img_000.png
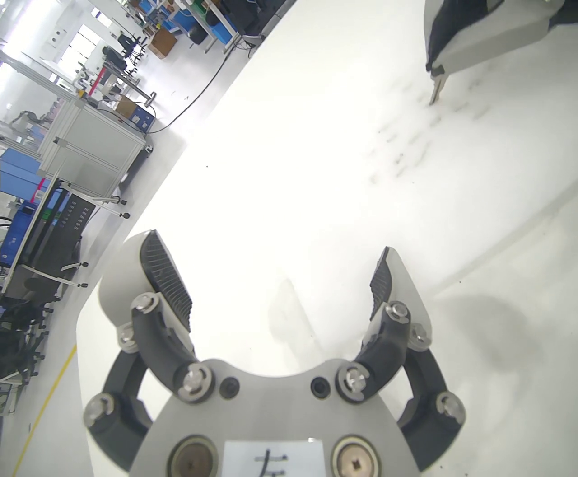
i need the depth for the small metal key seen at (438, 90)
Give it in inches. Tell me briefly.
Looks like 6.1 inches.
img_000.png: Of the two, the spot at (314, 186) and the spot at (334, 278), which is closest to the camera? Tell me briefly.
The spot at (334, 278), I think.
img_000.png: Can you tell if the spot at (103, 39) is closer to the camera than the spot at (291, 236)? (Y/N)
N
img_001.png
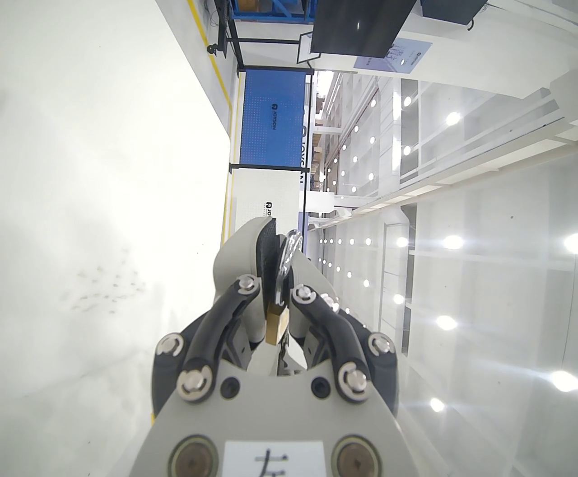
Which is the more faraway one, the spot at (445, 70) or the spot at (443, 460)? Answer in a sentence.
The more distant is the spot at (443, 460).
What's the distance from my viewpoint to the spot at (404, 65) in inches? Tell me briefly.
112.0 inches.
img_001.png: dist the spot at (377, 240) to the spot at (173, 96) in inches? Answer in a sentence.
It comes to 238.3 inches.
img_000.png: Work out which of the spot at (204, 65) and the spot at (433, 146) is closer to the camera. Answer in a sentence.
The spot at (433, 146) is in front.
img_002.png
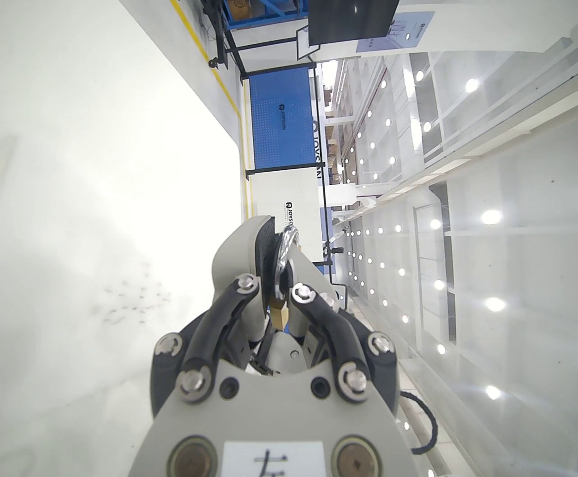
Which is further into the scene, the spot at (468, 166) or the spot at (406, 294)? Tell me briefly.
The spot at (406, 294), by depth.
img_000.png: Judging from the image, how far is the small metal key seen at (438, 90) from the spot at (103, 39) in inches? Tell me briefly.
About 297.4 inches apart.
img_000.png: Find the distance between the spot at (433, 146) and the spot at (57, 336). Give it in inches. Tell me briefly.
Roughly 168.0 inches in a straight line.
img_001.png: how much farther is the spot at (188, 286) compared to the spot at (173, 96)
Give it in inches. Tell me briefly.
Approximately 5.3 inches.
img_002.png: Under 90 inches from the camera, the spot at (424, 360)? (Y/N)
N
